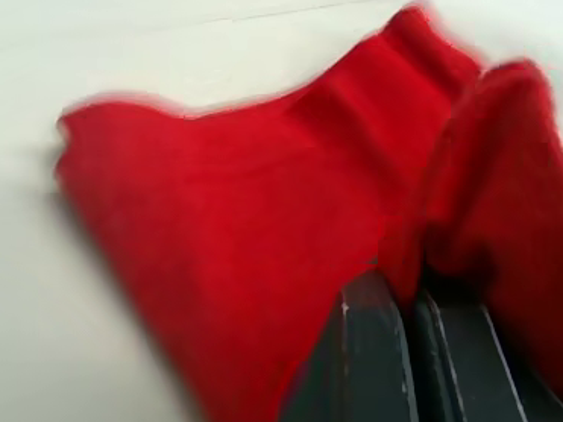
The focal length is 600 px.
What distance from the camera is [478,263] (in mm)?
70

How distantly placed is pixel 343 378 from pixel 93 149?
0.096 meters

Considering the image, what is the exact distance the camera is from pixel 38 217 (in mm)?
130

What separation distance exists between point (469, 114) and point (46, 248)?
0.300 ft

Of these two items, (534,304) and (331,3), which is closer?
(534,304)

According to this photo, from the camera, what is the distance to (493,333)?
66 mm

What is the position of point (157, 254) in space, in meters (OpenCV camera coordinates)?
(-0.026, 0.009, 0.127)

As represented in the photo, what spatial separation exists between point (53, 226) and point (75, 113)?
1.19 inches

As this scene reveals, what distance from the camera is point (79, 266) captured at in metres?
0.122

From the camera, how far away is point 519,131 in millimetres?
67

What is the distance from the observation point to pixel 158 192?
13.4 centimetres

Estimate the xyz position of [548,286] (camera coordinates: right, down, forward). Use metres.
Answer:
(0.029, 0.008, 0.063)

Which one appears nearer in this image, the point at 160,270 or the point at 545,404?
the point at 545,404

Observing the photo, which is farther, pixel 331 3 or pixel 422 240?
pixel 331 3

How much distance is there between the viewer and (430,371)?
0.064m

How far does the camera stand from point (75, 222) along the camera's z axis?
0.128 meters

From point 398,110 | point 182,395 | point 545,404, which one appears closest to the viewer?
point 545,404

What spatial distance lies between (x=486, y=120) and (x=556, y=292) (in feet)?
0.071

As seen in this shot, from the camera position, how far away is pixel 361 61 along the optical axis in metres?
0.194

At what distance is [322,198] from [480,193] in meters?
0.084

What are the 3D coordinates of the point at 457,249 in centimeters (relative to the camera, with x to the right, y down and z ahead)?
(2.2, 0.5, 7.2)

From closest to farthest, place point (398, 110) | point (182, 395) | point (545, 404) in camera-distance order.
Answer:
point (545, 404) < point (182, 395) < point (398, 110)
